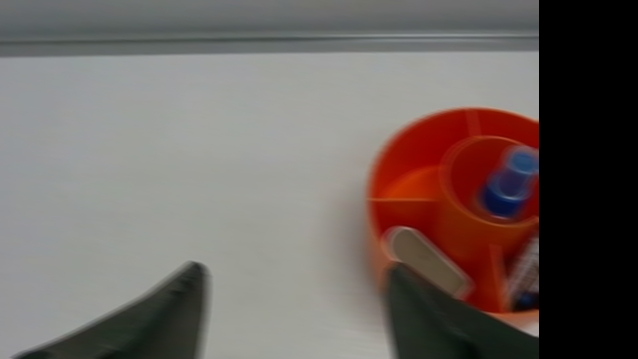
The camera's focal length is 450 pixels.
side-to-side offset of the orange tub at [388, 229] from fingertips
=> 62 millimeters to the right
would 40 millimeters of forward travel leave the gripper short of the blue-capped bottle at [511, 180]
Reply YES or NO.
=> YES
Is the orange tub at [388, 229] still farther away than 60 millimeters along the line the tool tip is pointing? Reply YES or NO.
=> YES
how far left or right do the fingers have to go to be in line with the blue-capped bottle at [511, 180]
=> 109 millimeters to the right
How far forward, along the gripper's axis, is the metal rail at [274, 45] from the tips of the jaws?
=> 397 millimeters
